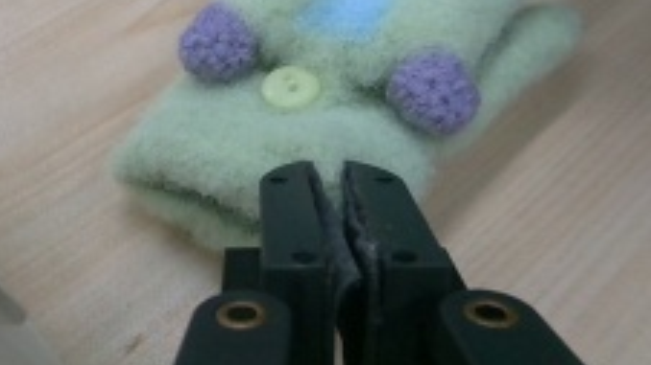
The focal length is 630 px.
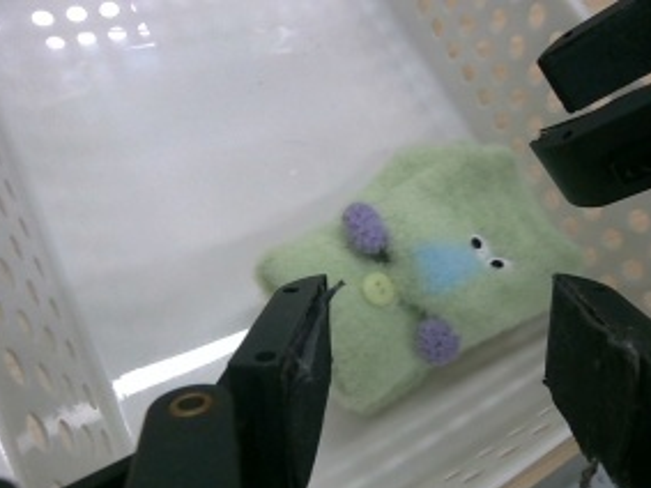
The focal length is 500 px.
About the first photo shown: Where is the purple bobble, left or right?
Right
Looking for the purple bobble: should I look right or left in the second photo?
Right
